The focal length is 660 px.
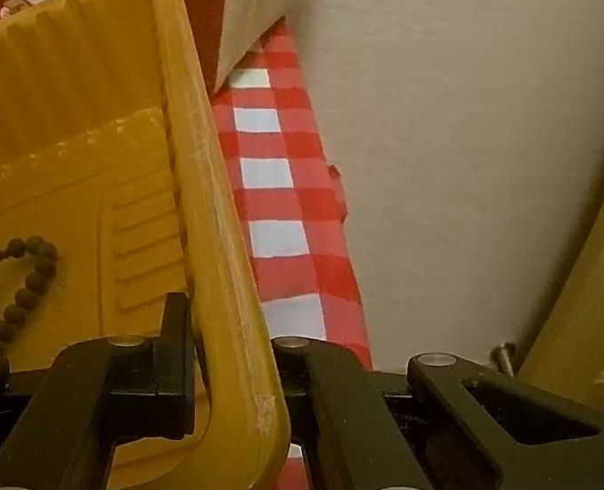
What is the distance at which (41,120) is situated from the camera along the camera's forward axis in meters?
0.292

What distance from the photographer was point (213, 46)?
0.374m

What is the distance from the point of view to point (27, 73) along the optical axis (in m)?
0.280

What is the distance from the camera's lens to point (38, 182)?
0.283m

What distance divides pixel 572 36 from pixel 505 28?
92 mm

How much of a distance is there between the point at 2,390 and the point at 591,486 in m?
0.074

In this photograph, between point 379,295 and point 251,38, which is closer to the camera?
point 251,38

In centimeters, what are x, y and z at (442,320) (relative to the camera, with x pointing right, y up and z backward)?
(21.6, -11.9, -100.8)

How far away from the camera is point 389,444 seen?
7.3 centimetres

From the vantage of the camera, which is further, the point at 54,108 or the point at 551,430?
the point at 54,108

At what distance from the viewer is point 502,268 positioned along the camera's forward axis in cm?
95.0

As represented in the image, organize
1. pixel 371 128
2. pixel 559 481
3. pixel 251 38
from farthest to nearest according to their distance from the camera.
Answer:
pixel 371 128 → pixel 251 38 → pixel 559 481

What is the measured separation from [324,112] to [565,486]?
704mm

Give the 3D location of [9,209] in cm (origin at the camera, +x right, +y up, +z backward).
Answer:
(-12.8, 1.4, -27.4)

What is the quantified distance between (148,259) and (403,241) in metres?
0.698

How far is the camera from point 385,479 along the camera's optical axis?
0.065m

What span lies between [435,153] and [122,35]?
0.576 metres

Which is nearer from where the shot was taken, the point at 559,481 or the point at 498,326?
the point at 559,481

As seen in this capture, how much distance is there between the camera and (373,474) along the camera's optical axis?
0.215 feet

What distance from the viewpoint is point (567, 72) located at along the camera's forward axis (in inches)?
29.42

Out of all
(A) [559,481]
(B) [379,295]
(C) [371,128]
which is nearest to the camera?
(A) [559,481]

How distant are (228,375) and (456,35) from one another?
0.674 metres

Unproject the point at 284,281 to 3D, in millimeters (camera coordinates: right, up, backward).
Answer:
(-8, -16, -299)
